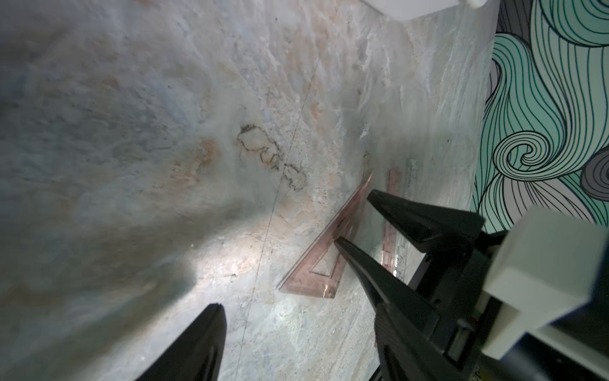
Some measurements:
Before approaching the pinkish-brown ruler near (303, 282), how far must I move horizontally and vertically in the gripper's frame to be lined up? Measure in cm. 0.2 cm to the right and 4.2 cm down
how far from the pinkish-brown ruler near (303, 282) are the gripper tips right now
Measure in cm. about 6.9 cm
